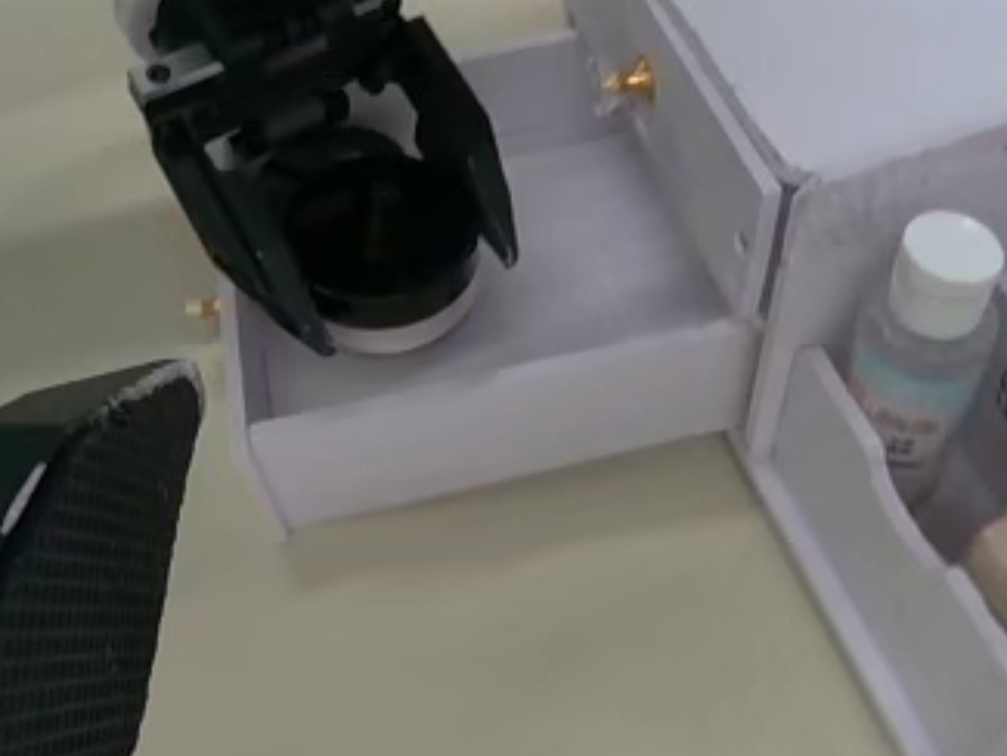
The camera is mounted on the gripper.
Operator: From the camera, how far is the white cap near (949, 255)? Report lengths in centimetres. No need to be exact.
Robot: 27 cm.
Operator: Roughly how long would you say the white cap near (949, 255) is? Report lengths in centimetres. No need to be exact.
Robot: 3 cm.
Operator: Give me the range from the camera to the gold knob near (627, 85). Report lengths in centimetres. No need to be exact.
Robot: 34 cm.
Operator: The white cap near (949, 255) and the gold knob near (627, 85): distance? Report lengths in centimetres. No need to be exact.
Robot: 11 cm.
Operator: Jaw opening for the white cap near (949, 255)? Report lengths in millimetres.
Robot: 20 mm.
